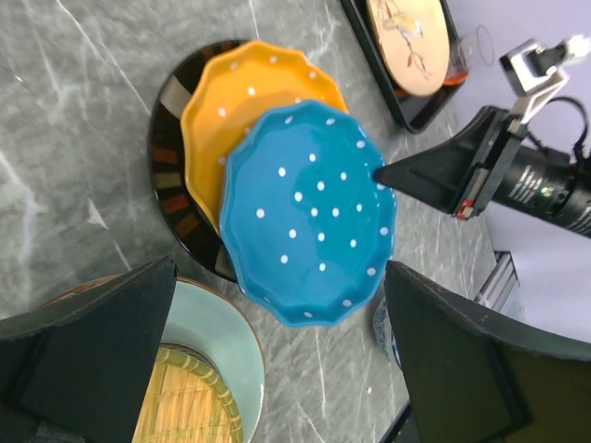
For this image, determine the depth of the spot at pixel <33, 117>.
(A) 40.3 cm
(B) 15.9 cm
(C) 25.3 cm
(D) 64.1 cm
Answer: (C) 25.3 cm
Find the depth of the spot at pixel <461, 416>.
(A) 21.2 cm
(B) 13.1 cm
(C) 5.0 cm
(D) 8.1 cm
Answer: (D) 8.1 cm
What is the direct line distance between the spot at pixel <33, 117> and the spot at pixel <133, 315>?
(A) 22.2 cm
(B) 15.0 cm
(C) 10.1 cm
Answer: (A) 22.2 cm
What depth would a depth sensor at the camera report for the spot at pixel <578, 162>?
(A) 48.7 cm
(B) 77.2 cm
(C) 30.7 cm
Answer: (C) 30.7 cm
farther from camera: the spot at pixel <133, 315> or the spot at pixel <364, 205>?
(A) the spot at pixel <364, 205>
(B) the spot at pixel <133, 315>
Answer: (A) the spot at pixel <364, 205>
